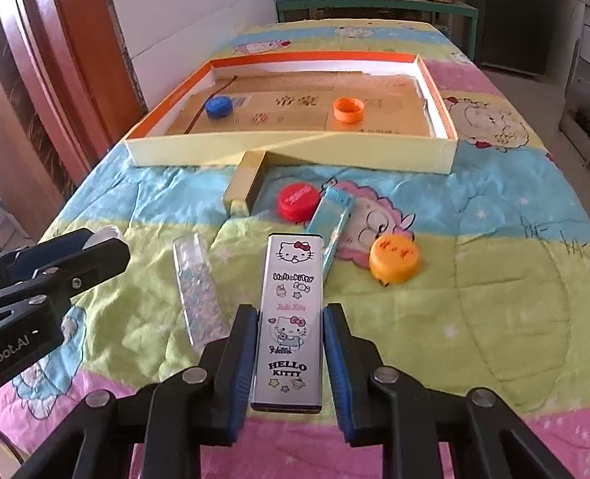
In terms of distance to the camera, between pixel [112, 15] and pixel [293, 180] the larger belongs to pixel [112, 15].
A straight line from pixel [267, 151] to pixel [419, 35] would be 22 inches long.
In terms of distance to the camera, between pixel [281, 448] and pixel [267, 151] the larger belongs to pixel [267, 151].
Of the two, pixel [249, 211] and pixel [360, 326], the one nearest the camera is pixel [360, 326].
